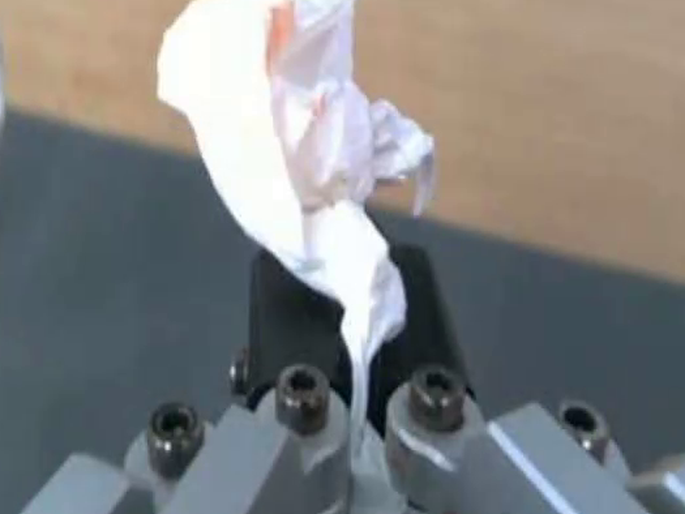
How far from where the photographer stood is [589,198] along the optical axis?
0.837ft

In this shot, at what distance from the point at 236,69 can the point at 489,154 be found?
157 millimetres

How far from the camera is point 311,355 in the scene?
0.351 ft

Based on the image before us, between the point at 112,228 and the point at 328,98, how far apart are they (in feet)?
0.375

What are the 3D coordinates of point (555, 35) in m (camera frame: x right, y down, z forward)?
(0.095, -0.075, 0.296)

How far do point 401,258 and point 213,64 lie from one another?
0.151 ft

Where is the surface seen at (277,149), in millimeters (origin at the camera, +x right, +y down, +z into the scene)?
(-12, -15, 115)

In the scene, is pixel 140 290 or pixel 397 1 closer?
pixel 140 290

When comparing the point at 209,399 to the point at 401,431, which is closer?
the point at 401,431

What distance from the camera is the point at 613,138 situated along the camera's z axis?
0.273m

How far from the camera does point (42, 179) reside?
0.207 meters

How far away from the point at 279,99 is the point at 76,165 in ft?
0.413

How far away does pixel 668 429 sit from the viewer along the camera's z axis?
217 millimetres

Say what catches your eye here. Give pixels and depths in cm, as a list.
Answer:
- crumpled tissue (307, 138): 11.7 cm

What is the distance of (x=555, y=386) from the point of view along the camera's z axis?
0.215 metres

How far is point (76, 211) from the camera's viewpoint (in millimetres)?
205

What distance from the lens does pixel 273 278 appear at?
0.121 m

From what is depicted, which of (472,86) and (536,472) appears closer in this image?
(536,472)
